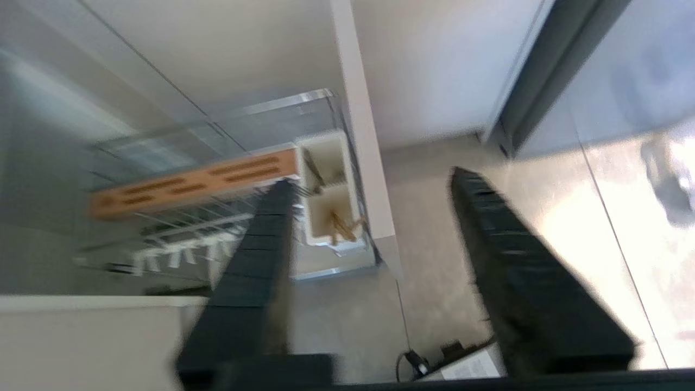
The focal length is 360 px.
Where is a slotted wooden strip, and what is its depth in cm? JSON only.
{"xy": [195, 182], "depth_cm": 54.4}
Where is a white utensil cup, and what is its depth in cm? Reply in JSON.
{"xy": [329, 201], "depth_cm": 49.5}
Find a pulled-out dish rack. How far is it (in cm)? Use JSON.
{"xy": [218, 227], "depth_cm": 61.4}
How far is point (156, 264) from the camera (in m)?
0.619
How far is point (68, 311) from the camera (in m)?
0.420
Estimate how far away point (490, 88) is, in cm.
77.4
